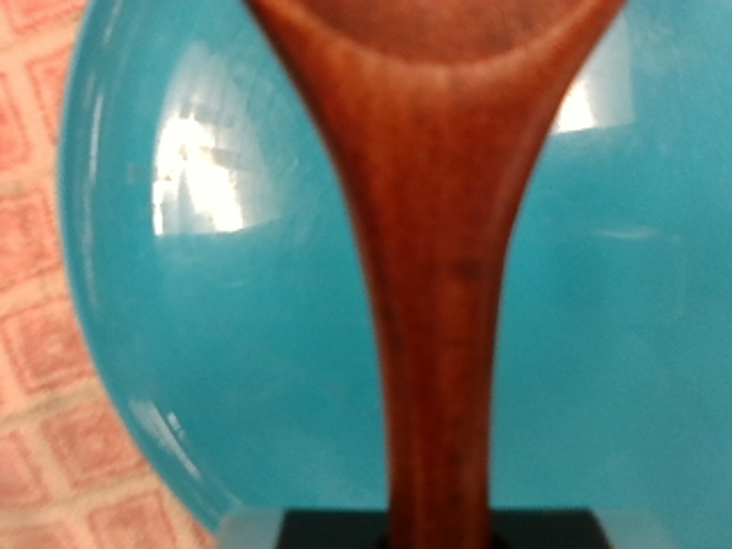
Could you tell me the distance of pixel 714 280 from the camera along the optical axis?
0.133 m

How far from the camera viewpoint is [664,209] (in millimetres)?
131

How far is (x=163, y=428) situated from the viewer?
13.8 centimetres

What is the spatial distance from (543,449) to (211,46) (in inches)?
3.91

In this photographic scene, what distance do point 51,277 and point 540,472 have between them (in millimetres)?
105

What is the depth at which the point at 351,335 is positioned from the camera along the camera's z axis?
0.449 feet

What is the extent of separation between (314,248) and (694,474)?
87mm

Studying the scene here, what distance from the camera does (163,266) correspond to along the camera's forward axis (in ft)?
0.443

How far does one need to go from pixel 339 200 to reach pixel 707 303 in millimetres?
73

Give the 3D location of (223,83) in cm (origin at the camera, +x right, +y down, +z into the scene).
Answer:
(-2.9, -3.5, 13.0)

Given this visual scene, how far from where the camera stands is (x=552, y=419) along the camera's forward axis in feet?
0.452

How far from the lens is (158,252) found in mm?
135

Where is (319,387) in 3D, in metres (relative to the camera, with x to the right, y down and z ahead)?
(-0.012, 0.023, 0.139)

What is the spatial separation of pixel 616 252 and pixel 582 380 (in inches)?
1.01

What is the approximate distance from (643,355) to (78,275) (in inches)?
4.28

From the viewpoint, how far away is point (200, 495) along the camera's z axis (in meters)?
0.140

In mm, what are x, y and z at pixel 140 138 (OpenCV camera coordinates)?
(-44, -25, 130)

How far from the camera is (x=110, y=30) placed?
0.124 metres

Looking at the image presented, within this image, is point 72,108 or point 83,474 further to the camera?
point 83,474
